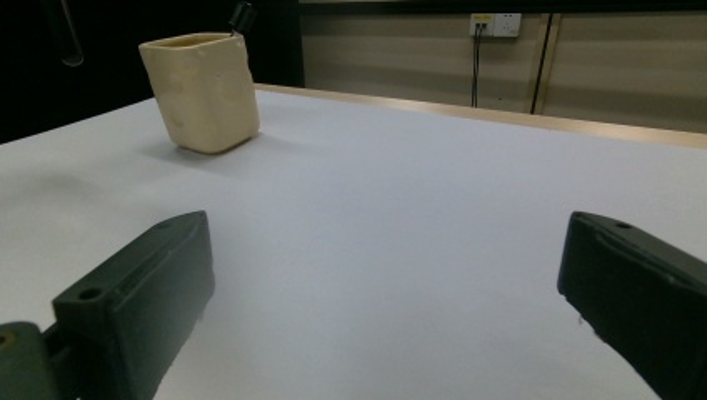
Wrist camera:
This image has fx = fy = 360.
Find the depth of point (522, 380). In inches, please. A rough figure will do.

Approximately 6 inches.

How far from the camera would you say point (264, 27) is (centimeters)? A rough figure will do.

Approximately 116 centimeters.

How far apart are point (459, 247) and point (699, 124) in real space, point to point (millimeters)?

Approximately 1421 millimeters.

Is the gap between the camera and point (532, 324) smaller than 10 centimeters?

No.

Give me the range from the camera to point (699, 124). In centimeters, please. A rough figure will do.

Approximately 116 centimeters.

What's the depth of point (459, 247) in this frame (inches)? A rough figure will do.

Approximately 9 inches.

